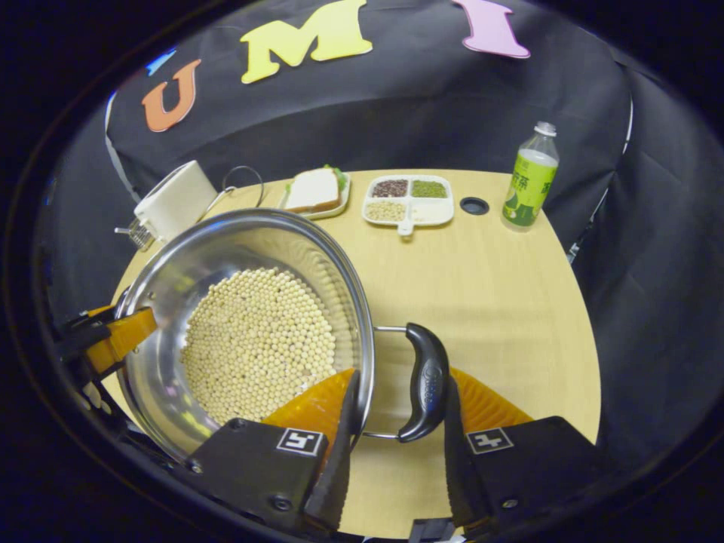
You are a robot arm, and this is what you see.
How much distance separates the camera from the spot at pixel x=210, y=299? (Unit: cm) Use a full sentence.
Along the camera's viewing axis, the spot at pixel x=210, y=299 is 23.4 cm out.

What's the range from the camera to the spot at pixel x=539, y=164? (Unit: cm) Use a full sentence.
Looking through the camera, the spot at pixel x=539, y=164 is about 23.2 cm away.

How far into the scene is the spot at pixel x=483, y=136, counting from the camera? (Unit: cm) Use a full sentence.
The distance between the lens and the spot at pixel x=483, y=136 is 48.7 cm.

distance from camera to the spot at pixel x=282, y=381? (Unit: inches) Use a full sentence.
Relative to the camera, the spot at pixel x=282, y=381 sits at a depth of 7.3 in.

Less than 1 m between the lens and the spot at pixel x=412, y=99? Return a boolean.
true

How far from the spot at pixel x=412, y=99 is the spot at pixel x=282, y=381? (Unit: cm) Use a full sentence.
Measured point to point, the spot at pixel x=282, y=381 and the spot at pixel x=412, y=99 are 66.6 cm apart.

